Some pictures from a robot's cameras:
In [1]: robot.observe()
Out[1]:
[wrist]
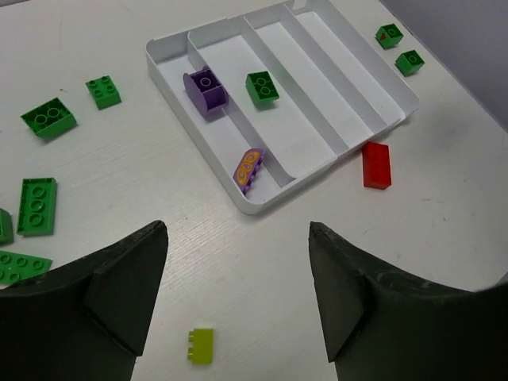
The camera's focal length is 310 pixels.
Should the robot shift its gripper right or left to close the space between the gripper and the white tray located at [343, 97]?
right
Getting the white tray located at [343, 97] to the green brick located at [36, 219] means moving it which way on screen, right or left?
left
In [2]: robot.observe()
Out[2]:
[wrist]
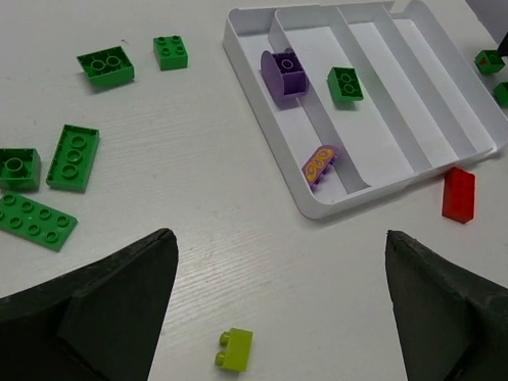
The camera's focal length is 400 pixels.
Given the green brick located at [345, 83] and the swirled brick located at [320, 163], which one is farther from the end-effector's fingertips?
green brick
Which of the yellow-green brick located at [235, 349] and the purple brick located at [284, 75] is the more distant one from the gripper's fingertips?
purple brick
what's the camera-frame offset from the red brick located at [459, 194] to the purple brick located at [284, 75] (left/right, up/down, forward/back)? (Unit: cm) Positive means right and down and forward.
-21.2, -13.4, -3.5
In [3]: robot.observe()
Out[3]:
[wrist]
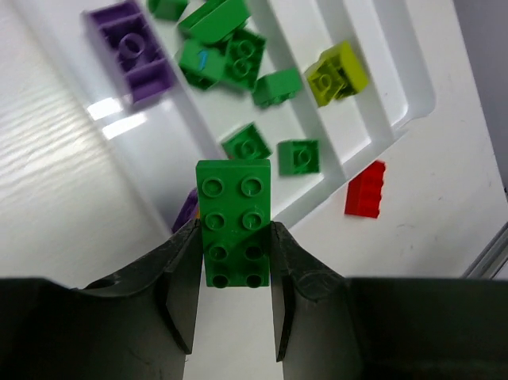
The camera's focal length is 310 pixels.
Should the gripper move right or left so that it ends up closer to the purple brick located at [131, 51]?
left
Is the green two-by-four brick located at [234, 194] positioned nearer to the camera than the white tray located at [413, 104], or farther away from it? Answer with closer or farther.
closer
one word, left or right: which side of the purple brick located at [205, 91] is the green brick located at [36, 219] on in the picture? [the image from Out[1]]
left
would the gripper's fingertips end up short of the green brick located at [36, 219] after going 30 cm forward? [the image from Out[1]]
No.
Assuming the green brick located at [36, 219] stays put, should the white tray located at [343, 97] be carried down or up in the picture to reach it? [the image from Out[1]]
down
